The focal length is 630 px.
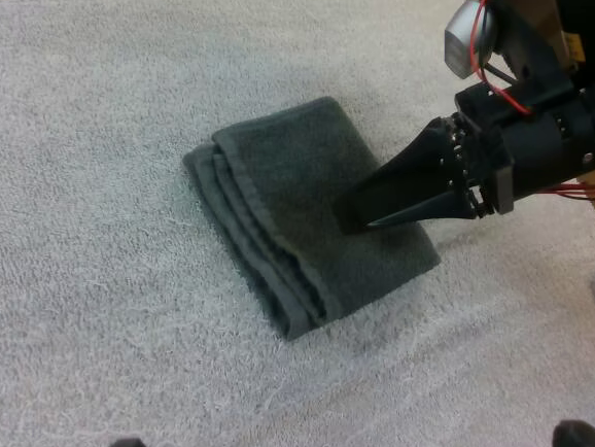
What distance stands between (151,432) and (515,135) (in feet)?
0.76

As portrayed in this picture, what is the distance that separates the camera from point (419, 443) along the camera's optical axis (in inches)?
15.09

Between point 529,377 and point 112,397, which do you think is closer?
point 112,397

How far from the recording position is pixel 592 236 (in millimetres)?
571

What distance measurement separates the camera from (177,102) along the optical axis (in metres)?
0.41

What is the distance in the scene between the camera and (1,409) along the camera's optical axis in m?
0.29

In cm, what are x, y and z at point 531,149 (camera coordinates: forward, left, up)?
(30.5, -11.4, 3.6)

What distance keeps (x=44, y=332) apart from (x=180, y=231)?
0.308ft

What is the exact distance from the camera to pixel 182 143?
0.40 meters

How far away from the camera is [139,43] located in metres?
0.41

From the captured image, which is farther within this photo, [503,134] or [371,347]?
[371,347]

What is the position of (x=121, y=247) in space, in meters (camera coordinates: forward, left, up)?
(0.347, 0.096, -0.013)

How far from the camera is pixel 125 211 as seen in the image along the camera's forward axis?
35.7 centimetres

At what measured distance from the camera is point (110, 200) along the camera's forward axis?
35.6 cm

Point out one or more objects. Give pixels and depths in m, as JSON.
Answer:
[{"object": "folded dark grey-green towel", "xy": [294, 201], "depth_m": 0.390}]

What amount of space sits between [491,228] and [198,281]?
0.26 metres

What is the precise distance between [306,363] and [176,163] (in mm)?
144
